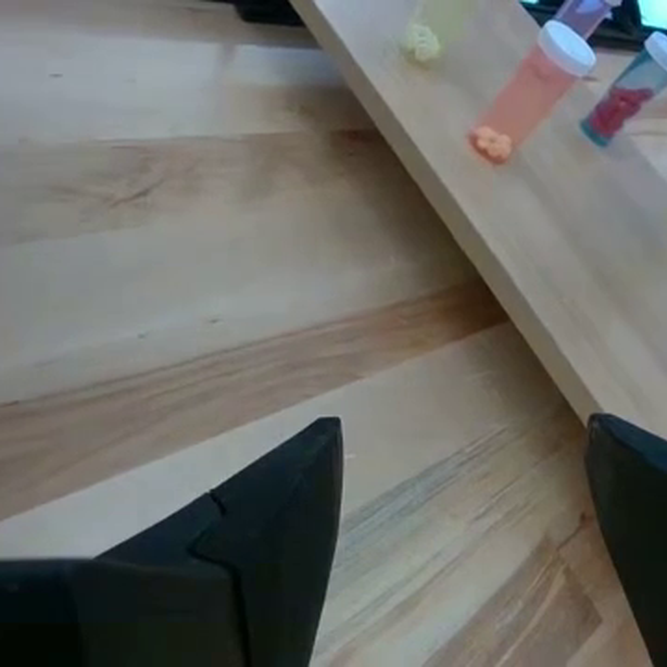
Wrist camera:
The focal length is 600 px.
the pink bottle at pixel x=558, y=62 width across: 2.3cm.
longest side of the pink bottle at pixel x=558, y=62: 6.5cm.
